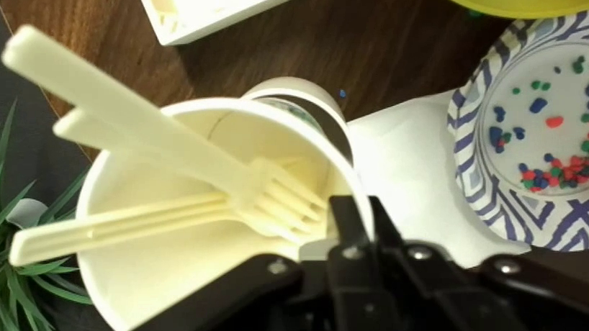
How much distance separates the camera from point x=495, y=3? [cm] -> 28.9 centimetres
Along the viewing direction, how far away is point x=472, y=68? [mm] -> 355 millimetres
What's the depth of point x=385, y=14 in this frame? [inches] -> 13.6 inches
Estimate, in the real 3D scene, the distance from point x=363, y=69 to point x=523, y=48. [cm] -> 9.4 centimetres
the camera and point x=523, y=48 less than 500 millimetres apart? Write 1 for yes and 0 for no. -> 1
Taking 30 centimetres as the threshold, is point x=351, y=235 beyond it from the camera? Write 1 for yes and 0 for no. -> 0
